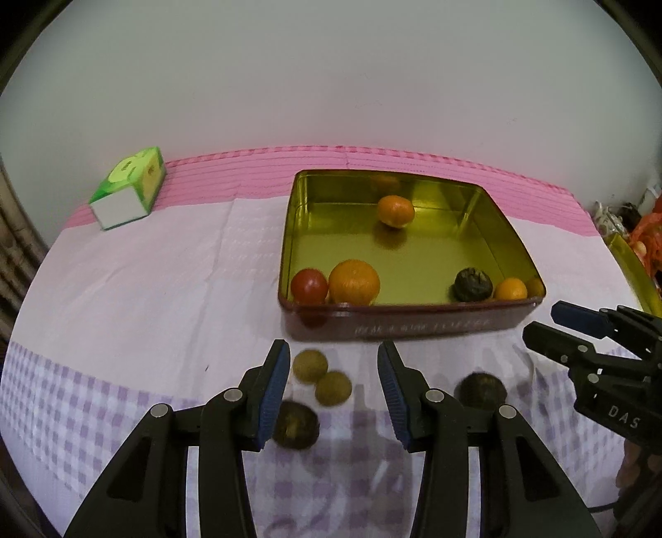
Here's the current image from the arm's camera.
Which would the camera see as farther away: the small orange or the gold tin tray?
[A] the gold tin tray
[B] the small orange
[B] the small orange

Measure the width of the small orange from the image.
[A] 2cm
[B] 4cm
[B] 4cm

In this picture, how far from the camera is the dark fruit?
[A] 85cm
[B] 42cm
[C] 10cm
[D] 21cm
[D] 21cm

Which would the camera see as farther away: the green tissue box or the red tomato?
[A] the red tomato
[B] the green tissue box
[B] the green tissue box

